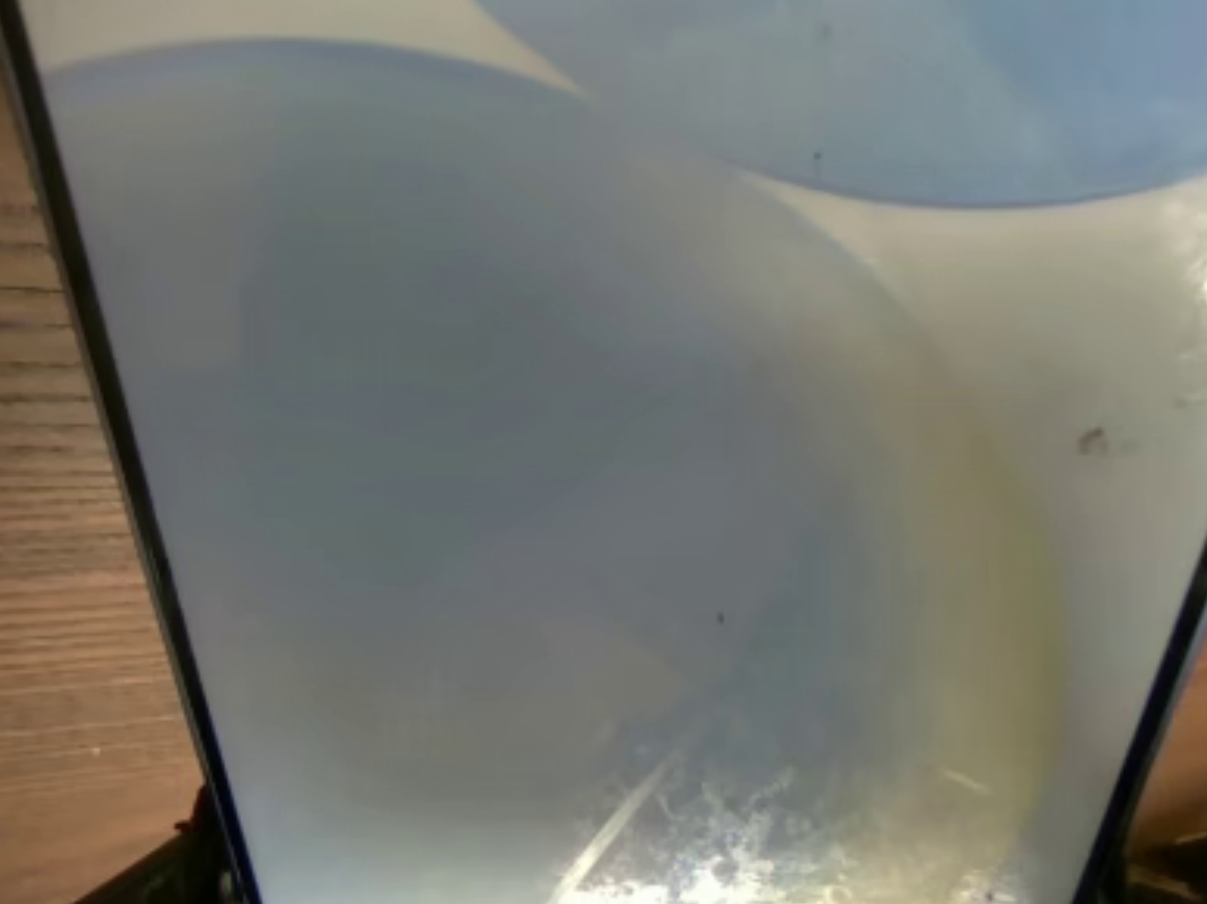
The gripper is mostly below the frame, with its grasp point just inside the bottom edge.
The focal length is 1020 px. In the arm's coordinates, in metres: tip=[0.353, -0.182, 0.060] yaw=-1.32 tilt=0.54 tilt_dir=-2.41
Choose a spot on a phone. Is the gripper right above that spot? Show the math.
Phone: at (706, 307)
Where the gripper would land: (666, 880)
Gap right in the image: about 0.007 m
Gap up in the image: about 0.053 m
Image right, in the arm's axes = (cos(yaw), sin(yaw)) = (cos(-1.32), sin(-1.32)) = (0.248, -0.969)
Image up, in the arm's axes = (-sin(yaw), cos(yaw)) = (0.969, 0.248)
Move = gap right * image right + gap up * image up = 0.007 * (0.248, -0.969) + 0.053 * (0.969, 0.248) = (0.053, 0.006) m
New position = tip + move = (0.353, -0.182) + (0.053, 0.006) = (0.406, -0.176) m
Distance to move = sqrt(0.053^2 + 0.006^2) = 0.053 m
Lined up (within 0.02 m)? 0.053 >= 0.02, so no
